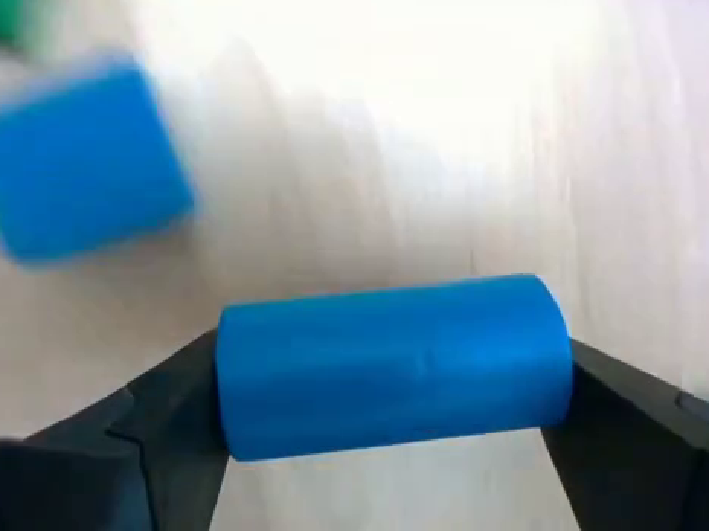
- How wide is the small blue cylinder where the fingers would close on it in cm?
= 2.6
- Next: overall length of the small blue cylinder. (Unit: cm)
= 5.8
